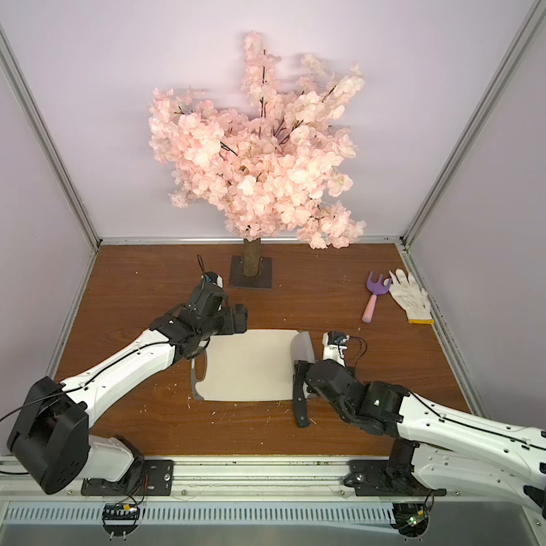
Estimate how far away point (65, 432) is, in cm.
40.9
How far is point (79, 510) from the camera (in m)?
0.721
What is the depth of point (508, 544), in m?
0.680
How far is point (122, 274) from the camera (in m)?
1.158
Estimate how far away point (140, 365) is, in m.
0.520
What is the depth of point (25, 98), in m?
0.848
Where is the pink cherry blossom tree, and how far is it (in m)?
(274, 164), 0.659 m
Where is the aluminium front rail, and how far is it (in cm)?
(192, 478), 76.2 cm
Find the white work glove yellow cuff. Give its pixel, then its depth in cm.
(416, 301), 105.4 cm
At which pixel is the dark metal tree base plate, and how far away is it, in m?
(237, 277), 1.125 m
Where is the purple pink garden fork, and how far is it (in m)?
(378, 287), 1.075 m
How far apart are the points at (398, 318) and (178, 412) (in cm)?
71.1
